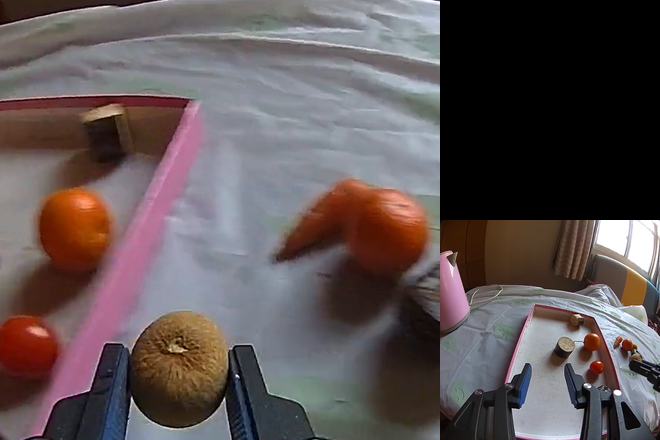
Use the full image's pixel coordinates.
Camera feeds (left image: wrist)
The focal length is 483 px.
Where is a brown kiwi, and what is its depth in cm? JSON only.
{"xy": [180, 379], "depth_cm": 10.7}
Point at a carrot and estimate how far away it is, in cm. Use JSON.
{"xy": [317, 219], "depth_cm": 21.8}
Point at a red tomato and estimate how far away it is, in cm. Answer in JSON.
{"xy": [25, 345], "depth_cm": 18.6}
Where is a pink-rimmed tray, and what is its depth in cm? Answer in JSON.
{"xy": [156, 219], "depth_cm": 23.5}
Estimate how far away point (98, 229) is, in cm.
21.9
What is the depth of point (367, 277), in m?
0.202
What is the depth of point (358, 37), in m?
0.337
